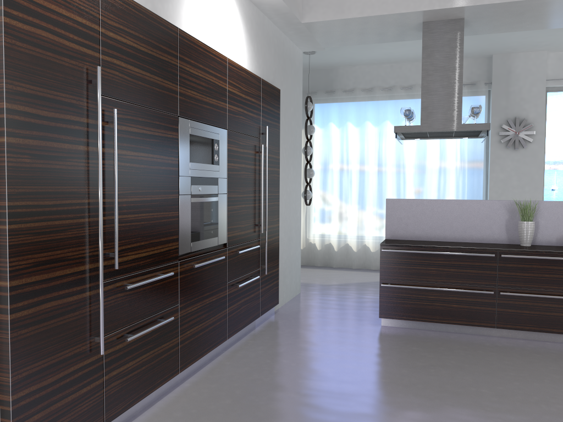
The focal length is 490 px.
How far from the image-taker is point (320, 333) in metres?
4.75

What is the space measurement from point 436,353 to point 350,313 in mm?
1416

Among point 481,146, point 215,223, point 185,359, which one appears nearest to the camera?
point 185,359

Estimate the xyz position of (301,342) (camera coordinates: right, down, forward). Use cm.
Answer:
(18, 120, 447)

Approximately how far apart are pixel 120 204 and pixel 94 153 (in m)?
0.35

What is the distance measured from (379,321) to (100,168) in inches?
142

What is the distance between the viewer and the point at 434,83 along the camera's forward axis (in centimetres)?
521

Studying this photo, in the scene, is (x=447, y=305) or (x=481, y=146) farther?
(x=481, y=146)

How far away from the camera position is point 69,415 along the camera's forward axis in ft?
7.92

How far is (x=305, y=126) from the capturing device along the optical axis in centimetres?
743

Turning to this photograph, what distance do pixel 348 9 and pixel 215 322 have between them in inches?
137

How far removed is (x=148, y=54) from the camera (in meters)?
2.99

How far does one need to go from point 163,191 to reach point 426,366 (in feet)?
8.09

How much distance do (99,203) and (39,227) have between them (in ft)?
1.22

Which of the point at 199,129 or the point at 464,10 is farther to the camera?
the point at 464,10

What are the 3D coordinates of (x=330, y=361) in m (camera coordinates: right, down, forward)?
(0.40, 1.23, 3.97)

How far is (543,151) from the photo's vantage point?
7417 mm

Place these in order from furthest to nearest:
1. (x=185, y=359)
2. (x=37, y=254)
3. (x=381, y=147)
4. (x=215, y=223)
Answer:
(x=381, y=147) > (x=215, y=223) > (x=185, y=359) > (x=37, y=254)

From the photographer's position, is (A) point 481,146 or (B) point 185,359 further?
(A) point 481,146

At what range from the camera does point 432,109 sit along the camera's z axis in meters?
5.23

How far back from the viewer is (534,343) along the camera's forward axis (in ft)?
14.7

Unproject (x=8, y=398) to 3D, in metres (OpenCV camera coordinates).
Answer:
(-1.17, 0.80, 2.08)

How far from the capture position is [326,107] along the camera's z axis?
8.52m
